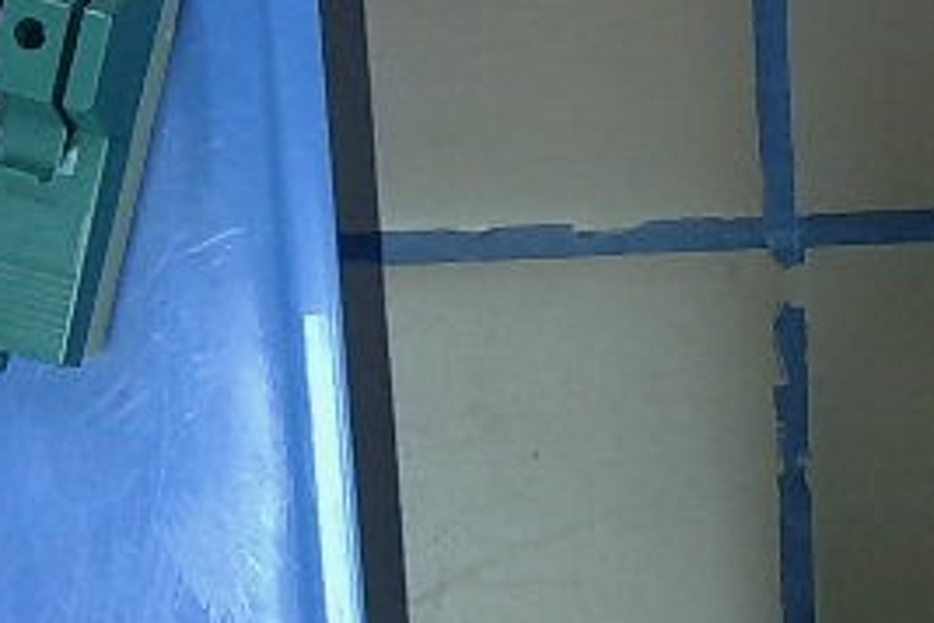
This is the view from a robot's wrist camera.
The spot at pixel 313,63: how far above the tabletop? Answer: Its height is 1.1 inches.
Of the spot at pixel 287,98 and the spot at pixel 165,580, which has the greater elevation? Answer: It's the spot at pixel 287,98.
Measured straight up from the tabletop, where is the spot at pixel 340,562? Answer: It's 1.1 inches up.
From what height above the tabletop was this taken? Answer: It's 19.2 inches up.
